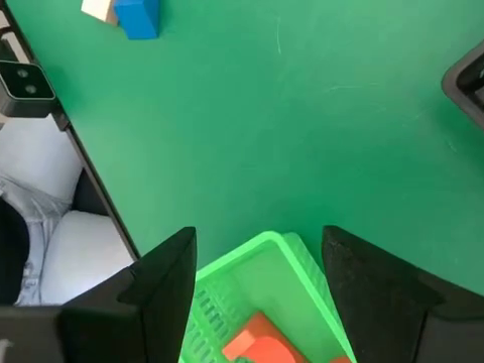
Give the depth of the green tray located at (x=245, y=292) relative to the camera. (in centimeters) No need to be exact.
Roughly 24 centimeters

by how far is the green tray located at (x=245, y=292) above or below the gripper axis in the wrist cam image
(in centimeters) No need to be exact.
Down by 10 centimeters

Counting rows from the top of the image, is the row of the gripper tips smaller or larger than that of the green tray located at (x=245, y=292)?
Smaller

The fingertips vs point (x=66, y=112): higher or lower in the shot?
Lower

